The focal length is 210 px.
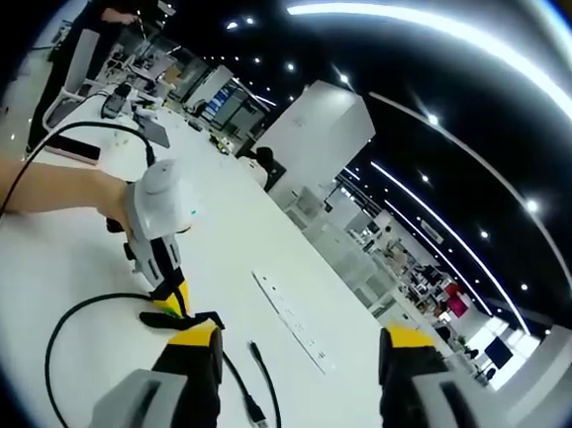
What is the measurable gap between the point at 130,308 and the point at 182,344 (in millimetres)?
205

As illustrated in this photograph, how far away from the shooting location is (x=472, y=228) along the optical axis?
3.20 m

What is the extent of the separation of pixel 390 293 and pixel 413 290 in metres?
3.01

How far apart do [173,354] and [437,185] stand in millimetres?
4708

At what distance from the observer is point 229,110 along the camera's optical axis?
4.56 m

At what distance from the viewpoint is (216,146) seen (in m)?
1.40

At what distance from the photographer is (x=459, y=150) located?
2294 millimetres

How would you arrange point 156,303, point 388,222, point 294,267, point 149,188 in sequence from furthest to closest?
1. point 388,222
2. point 294,267
3. point 156,303
4. point 149,188

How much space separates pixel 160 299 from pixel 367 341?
2.154ft

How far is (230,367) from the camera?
0.750 feet

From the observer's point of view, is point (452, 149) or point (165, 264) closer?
point (165, 264)

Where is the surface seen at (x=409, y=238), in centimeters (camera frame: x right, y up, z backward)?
(298.3, -56.8, -439.9)

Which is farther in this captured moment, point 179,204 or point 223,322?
point 223,322

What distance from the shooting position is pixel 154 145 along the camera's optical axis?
2.106 feet

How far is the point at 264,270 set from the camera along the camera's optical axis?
0.54m

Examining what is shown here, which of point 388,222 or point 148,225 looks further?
point 388,222

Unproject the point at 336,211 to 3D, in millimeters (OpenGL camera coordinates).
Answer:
(622, 39, -2497)

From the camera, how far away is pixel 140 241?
0.610 ft

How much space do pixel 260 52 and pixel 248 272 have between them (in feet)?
16.16

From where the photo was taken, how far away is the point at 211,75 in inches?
170.31

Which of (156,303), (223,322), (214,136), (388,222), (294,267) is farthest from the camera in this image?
(388,222)

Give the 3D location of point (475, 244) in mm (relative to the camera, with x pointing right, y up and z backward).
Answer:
(4463, -640, -3358)

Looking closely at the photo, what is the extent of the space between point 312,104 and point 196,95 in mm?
3337
